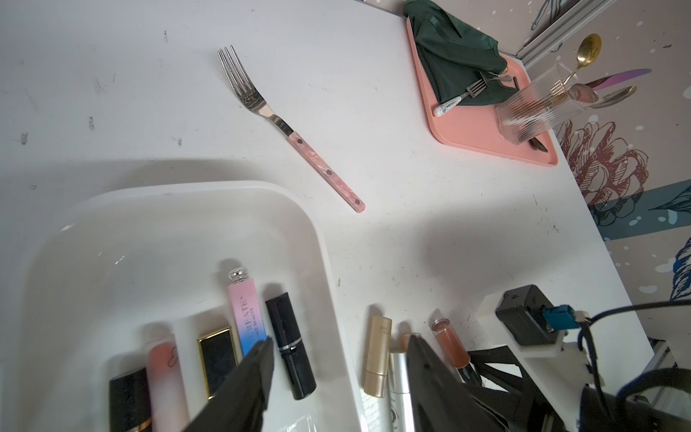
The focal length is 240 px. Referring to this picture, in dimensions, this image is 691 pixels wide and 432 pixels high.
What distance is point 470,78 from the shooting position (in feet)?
1.616

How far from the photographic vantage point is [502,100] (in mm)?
514

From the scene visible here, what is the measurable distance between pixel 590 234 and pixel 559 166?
0.155 meters

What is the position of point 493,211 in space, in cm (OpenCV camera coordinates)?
(25.4, 0.0, 40.5)

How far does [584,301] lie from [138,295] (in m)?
0.660

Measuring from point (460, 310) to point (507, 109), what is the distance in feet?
1.294

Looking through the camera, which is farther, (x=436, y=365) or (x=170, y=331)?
(x=170, y=331)

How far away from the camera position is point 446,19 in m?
0.484

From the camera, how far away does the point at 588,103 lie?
0.371 metres

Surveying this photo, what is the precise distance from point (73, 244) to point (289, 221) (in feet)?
0.424

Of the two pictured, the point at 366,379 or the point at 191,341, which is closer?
the point at 191,341

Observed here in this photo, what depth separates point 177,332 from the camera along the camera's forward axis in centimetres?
18.4

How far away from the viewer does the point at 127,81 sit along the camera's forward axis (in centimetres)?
22.4

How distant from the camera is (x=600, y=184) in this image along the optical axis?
602 mm

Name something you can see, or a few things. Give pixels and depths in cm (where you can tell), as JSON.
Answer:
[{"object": "clear cap", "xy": [450, 344]}, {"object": "white storage box", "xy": [314, 235], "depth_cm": 19.0}]

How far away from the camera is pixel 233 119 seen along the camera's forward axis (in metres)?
0.257

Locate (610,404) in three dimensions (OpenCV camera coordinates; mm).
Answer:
(199, 133, 178)

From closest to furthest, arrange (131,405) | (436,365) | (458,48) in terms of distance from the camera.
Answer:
1. (436,365)
2. (131,405)
3. (458,48)
